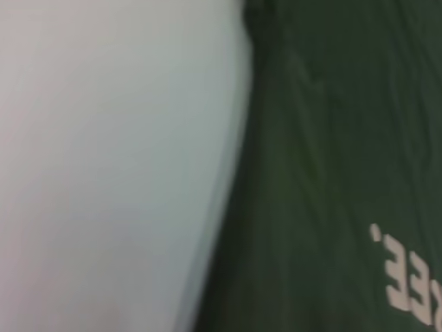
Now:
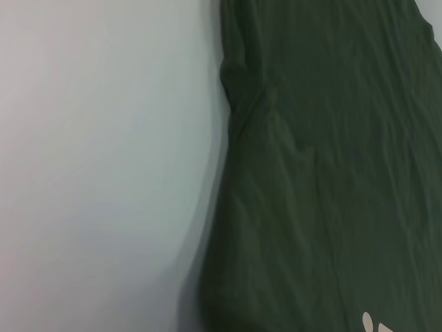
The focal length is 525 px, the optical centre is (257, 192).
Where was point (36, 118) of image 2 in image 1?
[105, 47]
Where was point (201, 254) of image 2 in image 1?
[235, 163]
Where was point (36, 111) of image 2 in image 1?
[105, 42]
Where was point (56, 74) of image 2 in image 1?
[116, 13]
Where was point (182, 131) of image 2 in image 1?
[214, 62]
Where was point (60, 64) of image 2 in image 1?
[118, 5]
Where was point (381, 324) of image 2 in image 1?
[387, 235]
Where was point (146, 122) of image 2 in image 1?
[186, 54]
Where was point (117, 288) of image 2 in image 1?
[173, 181]
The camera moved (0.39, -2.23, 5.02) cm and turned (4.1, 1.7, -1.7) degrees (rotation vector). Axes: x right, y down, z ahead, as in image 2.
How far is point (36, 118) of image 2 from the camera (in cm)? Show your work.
Same point in image 1: (105, 47)
Lens distortion: small
With the camera's turn undone = (105, 47) rotated by (-4.1, -1.7, 1.7) degrees = (95, 81)
Shift in x = 95 − 36 = 59 px
Pixels from centre = 95 − 257 = -162 px
Depth = (focal length × move right − pixels from centre × move ahead) / shift = (525 × 0.39 − (-162) × 5.02) / 59 = (204.75 − (-813.24)) / 59 = 1017.99 / 59 = 17.3 cm
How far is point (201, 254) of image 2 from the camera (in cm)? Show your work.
Same point in image 1: (235, 163)
Lens distortion: small
With the camera's turn undone = (235, 163) rotated by (-4.1, -1.7, 1.7) degrees = (220, 200)
Shift in y = 200 − 254 = -54 px
Pixels from centre = 200 − 192 = 8 px
Depth = (focal length × move down − pixels from centre × move ahead) / shift = (525 × (-2.23) − 8 × 5.02) / (-54) = (-1170.75 − 40.16) / (-54) = -1210.91 / (-54) = 22.4 cm
